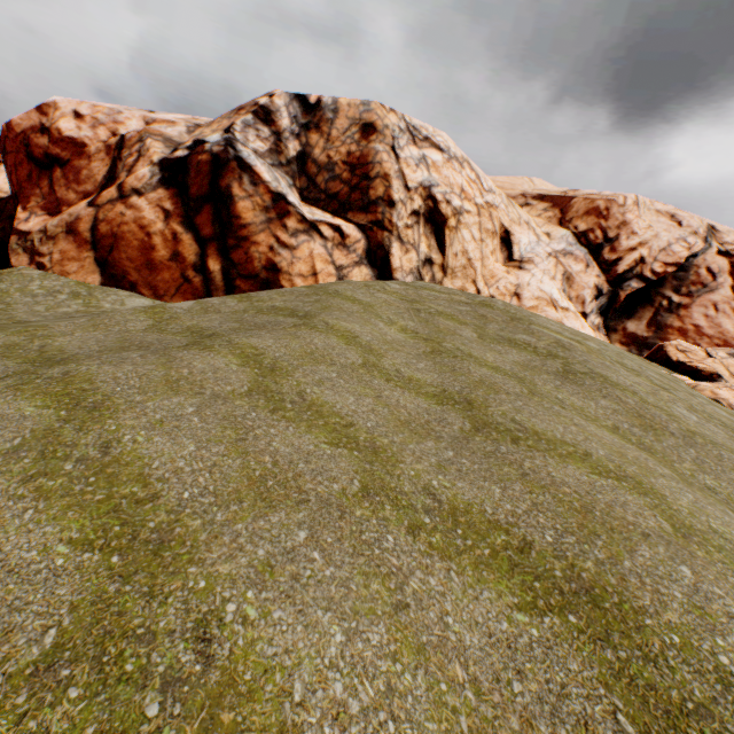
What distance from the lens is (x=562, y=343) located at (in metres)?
13.8

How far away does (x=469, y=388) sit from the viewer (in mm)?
8719

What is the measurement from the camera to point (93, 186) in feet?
70.8

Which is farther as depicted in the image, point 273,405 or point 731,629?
point 273,405

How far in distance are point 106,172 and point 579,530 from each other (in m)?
28.0

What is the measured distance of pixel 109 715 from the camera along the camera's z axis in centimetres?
217

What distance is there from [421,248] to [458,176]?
625cm

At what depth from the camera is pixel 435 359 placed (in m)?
10.6

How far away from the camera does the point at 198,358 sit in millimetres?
7605

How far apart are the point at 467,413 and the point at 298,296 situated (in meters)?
9.36

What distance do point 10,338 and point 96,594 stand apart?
9.45 metres

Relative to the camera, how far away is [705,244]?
32719 mm

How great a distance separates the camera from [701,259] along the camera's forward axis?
33.5 m

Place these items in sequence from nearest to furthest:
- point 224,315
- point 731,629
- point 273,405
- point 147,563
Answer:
point 147,563 → point 731,629 → point 273,405 → point 224,315

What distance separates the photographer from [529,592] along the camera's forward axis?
12.2 feet

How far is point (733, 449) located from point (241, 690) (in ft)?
41.1

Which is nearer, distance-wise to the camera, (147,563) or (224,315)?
(147,563)

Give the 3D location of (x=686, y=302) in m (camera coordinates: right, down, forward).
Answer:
(29.02, -5.89, 33.34)

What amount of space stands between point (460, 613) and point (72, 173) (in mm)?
29643

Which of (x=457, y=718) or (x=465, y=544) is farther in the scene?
(x=465, y=544)

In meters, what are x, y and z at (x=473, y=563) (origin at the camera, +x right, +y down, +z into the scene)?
(1.15, 2.13, 3.97)

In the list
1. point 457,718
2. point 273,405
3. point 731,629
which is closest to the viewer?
point 457,718

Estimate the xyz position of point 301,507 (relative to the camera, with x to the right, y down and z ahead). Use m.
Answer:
(-0.76, 1.61, 4.20)
